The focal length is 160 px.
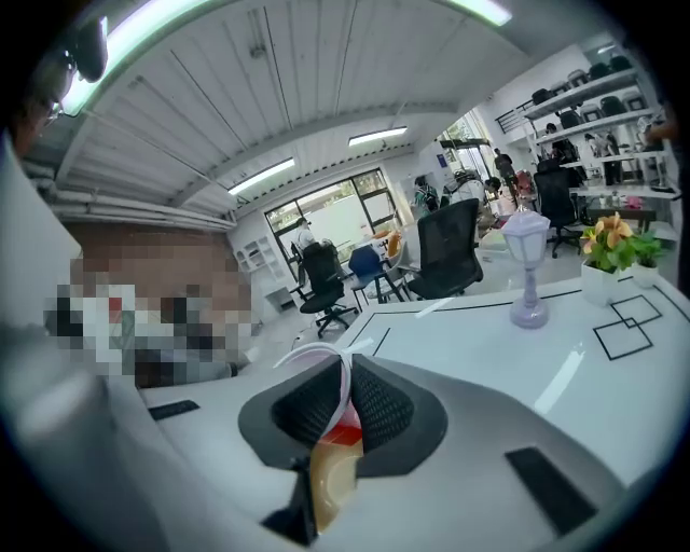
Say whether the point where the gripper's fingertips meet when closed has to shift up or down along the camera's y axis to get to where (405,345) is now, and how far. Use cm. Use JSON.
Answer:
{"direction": "down", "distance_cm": 8.6}

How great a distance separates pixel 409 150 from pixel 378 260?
390.6 centimetres

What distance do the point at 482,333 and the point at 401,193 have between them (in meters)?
4.380

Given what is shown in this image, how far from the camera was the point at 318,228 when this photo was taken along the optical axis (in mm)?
3992

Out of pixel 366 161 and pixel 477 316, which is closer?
pixel 477 316

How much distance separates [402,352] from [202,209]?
4177 millimetres

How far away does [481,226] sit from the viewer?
2.814 m

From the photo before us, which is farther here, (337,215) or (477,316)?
(337,215)

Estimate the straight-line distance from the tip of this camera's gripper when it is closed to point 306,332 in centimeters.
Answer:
241.0

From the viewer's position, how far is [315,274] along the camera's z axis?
86.41 inches

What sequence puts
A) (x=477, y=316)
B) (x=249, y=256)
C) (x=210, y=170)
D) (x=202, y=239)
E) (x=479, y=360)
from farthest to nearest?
(x=249, y=256) → (x=202, y=239) → (x=210, y=170) → (x=477, y=316) → (x=479, y=360)

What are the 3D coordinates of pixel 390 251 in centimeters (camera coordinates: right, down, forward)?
(74.2, -40.5, 261.6)

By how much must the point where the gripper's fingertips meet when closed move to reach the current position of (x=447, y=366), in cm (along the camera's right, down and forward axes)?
(17.0, 9.0, 10.9)

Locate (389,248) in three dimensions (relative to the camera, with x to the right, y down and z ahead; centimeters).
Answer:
(72.4, -45.8, 261.3)

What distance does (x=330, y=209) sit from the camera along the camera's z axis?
3956mm

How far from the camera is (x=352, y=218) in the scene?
13.286ft

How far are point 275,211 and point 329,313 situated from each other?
10.353 ft

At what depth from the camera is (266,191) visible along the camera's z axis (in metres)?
3.497

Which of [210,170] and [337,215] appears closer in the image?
[210,170]

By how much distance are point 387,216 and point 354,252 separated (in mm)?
2571

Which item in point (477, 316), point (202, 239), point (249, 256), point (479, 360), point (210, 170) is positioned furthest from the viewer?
point (249, 256)

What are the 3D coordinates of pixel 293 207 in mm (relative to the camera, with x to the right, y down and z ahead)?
(-1328, -1761, 3886)

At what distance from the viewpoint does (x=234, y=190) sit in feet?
7.209

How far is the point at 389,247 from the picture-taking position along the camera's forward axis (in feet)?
8.568

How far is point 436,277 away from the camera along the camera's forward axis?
1.004m

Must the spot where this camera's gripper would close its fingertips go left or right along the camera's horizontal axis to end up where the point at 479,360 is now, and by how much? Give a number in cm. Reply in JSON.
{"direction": "right", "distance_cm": 21.2}

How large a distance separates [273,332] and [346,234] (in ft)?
9.247
